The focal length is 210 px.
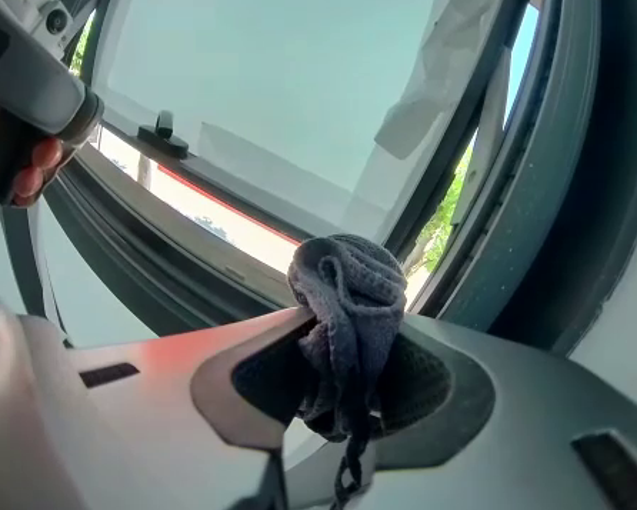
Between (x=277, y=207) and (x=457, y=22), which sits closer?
(x=457, y=22)

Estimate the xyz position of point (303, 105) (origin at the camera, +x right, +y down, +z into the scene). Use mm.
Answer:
(-24, -186, 231)

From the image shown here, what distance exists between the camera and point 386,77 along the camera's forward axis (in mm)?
187

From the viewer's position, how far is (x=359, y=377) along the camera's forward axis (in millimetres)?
90

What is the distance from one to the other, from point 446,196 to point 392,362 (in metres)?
0.196

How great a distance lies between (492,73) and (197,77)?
0.392 meters

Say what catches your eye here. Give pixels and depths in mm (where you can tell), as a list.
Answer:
- loose white film (446, 62)
- cloth (350, 293): 92 mm

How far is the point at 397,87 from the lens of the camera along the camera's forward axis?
0.188 metres

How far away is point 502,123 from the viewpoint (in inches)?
4.32

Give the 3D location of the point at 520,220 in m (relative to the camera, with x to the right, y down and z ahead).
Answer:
(0.089, -0.011, 0.071)

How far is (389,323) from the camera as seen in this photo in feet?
0.270

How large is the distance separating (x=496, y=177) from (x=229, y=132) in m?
0.326

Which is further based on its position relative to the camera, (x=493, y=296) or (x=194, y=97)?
(x=194, y=97)

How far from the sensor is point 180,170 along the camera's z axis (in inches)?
11.12

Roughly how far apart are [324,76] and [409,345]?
283mm

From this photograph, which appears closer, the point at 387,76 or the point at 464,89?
the point at 464,89

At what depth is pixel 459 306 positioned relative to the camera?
9.1 cm

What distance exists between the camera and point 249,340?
0.078 m
